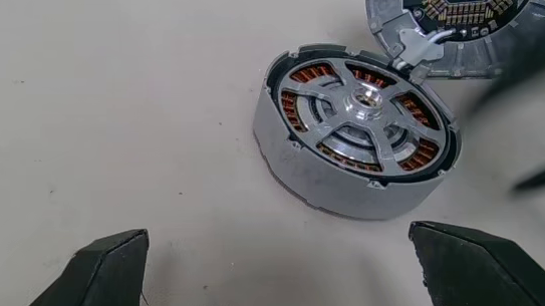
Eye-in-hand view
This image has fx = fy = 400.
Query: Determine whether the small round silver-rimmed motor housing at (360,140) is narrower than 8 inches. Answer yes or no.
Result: yes
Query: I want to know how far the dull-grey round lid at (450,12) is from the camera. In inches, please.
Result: Close to 6.5 inches.
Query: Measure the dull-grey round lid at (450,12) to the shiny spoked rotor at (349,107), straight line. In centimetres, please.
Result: Roughly 5.9 centimetres in a straight line.
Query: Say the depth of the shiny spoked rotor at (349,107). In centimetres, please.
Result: The depth is 16.6 centimetres.
